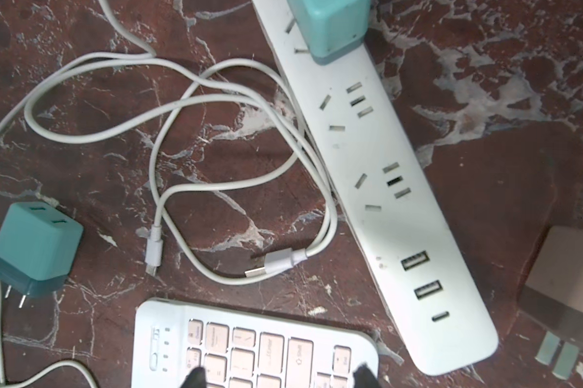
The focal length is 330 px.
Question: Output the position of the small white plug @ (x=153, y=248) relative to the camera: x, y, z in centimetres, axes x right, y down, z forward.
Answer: (-7.7, 3.0, 20.6)

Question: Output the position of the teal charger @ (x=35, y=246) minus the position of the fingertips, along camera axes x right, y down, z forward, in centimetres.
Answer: (-14.9, -2.2, 10.8)

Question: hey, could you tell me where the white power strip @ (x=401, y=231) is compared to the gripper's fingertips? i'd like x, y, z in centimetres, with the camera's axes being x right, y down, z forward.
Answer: (6.0, -3.4, 6.6)

